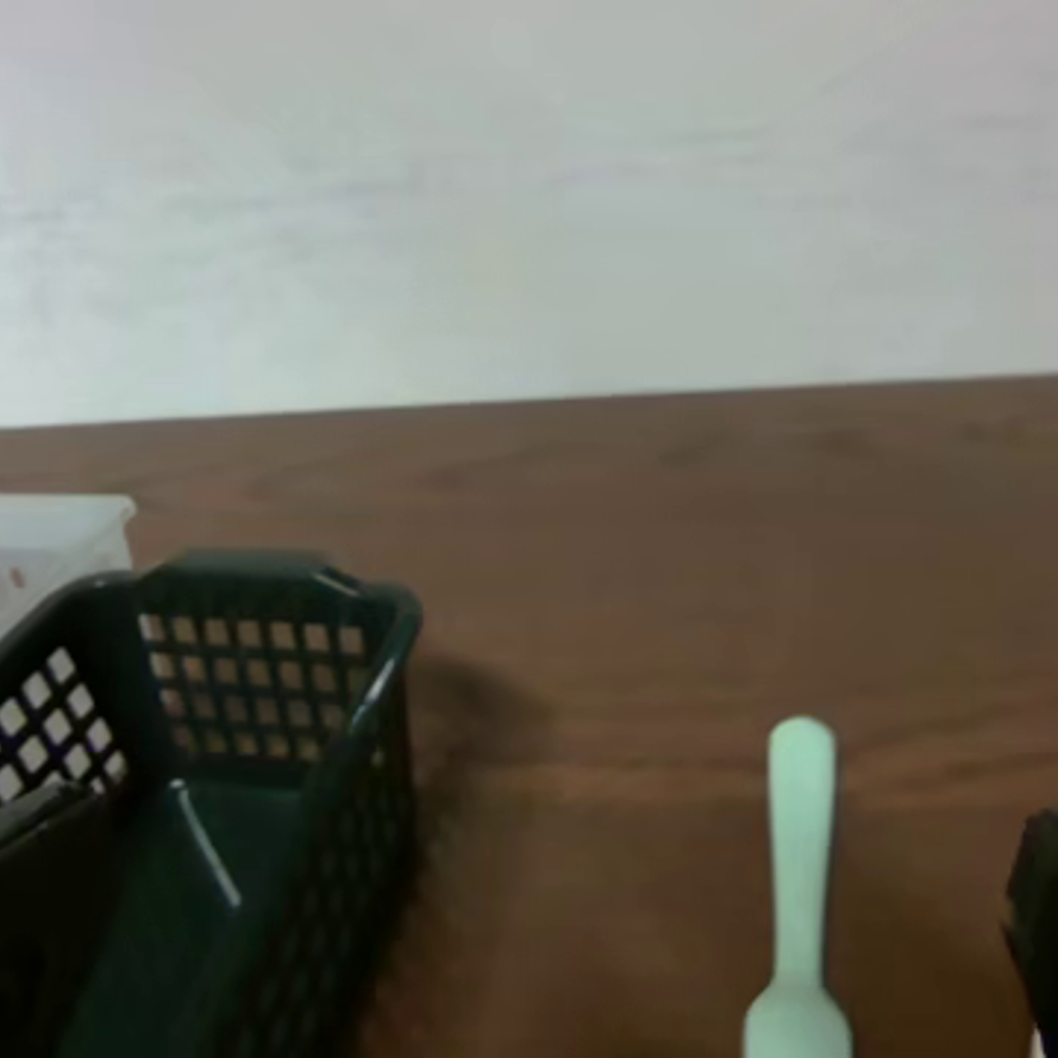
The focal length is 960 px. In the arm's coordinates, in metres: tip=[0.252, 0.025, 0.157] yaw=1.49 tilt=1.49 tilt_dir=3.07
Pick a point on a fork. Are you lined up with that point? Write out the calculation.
Fork: at (800, 880)
Where the gripper would land if it went straight down: below the image
Offset right in the image: about 0.048 m
Offset up in the image: about 0.134 m
Image right, in the arm's axes = (cos(yaw), sin(yaw)) = (cos(1.49), sin(1.49)) = (0.081, 0.997)
Image up, in the arm's axes = (-sin(yaw), cos(yaw)) = (-0.997, 0.081)
Move = offset right * image right + offset up * image up = 0.048 * (0.081, 0.997) + 0.134 * (-0.997, 0.081) = (-0.130, 0.059) m
New position = tip + move = (0.252, 0.025) + (-0.130, 0.059) = (0.122, 0.084) m
Distance to move = sqrt((-0.130)^2 + 0.059^2) = 0.143 m
Lined up (within 0.02 m)? 0.143 >= 0.02, so no
